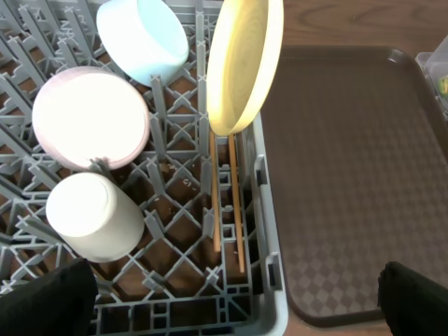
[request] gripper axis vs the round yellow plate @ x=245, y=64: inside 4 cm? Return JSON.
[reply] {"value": true}
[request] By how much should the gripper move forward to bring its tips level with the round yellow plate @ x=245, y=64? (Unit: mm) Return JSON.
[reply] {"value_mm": 298}
